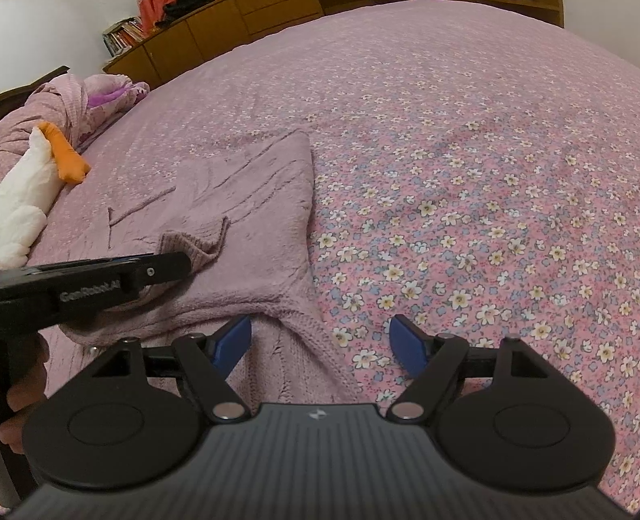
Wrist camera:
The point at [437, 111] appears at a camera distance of 26cm.
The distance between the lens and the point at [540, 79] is 26cm.
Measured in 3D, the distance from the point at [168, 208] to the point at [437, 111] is 30cm.
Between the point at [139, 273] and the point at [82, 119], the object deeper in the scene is the point at [82, 119].
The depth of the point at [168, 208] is 30cm.
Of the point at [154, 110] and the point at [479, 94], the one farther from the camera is the point at [154, 110].
